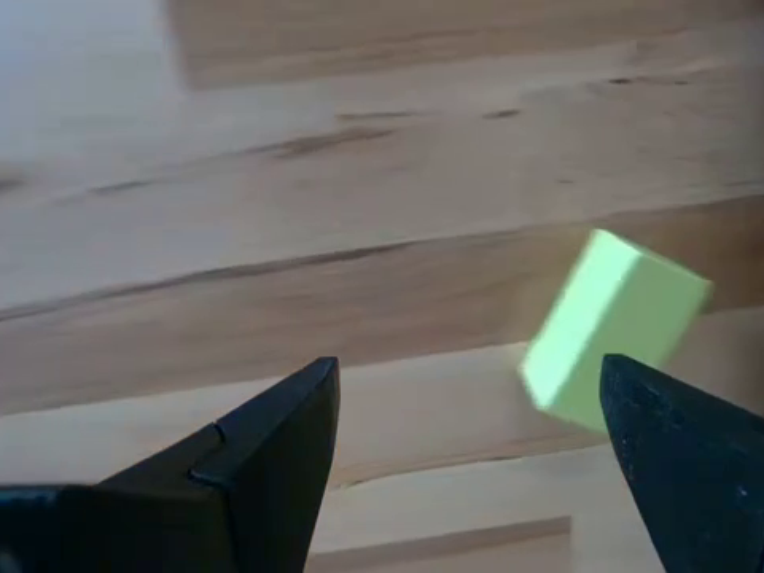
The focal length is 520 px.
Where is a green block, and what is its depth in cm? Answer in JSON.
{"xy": [631, 301], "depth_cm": 16.0}
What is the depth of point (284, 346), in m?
0.188
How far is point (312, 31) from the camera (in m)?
0.152
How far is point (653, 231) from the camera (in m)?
0.182
